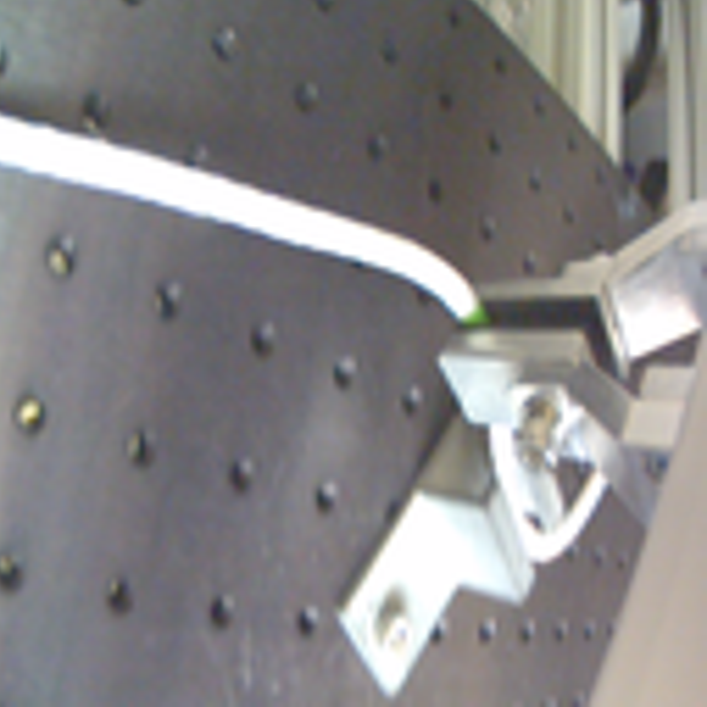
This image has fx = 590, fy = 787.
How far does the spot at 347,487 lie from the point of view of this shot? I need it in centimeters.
15
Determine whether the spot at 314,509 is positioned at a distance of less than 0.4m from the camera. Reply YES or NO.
YES
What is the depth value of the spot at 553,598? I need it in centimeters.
21
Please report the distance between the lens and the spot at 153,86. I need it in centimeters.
12
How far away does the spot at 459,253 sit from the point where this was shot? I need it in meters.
0.18
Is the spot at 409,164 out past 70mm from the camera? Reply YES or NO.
YES
